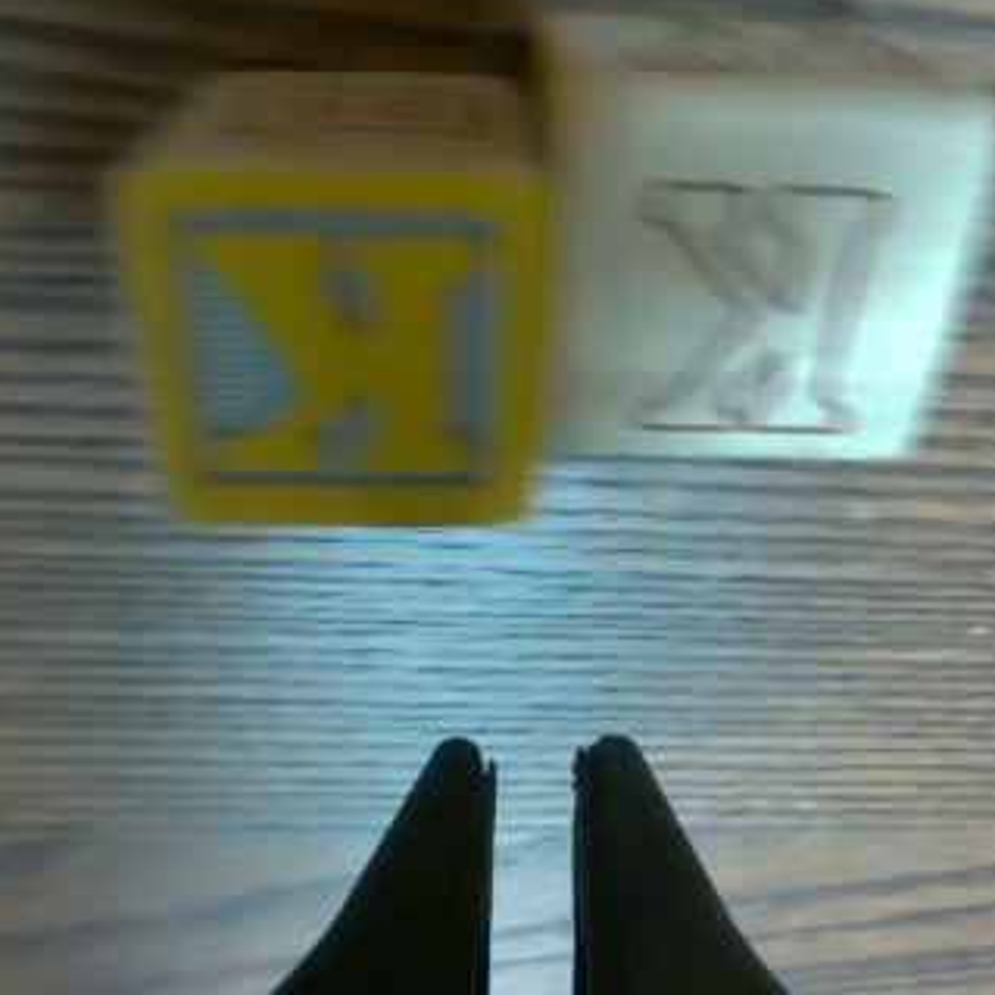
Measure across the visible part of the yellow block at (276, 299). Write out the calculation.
Physical span ~ 2.9 cm
Endpoints: (129, 299), (541, 299)
Span in pixels = 541 - 129 = 412 px
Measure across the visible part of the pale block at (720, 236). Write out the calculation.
Physical span ~ 2.9 cm
Endpoints: (562, 233), (976, 241)
Span in pixels = sqrt((976 - 562)**2 + (241 - 233)**2) = 414 px
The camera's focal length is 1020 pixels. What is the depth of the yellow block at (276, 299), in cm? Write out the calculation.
Depth = focal length * physical span / span in pixels = 1020 * 2.9 / 412 = 7.2 cm
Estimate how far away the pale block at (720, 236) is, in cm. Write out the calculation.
Depth = focal length * physical span / span in pixels = 1020 * 2.9 / 414 = 7.1 cm
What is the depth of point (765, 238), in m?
0.070
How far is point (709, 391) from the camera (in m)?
0.076
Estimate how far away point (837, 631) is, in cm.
13.0
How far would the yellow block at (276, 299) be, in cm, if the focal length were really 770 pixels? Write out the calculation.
Depth = focal length * physical span / span in pixels = 770 * 2.9 / 412 = 5.4 cm
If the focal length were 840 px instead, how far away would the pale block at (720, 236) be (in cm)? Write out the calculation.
Depth = focal length * physical span / span in pixels = 840 * 2.9 / 414 = 5.9 cm
